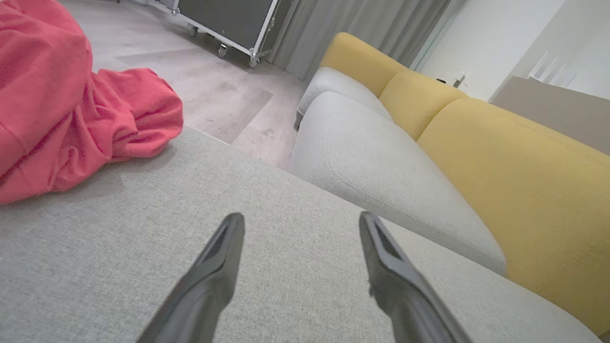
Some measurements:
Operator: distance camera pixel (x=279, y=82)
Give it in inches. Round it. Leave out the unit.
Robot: 112
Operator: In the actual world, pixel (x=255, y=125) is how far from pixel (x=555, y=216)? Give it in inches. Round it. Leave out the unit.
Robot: 52
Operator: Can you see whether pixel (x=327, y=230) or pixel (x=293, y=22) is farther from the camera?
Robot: pixel (x=293, y=22)
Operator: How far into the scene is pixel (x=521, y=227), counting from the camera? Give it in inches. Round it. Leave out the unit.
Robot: 32
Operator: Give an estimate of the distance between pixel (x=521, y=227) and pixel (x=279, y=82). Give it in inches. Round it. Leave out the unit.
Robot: 95
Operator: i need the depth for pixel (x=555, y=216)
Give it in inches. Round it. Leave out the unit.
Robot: 29
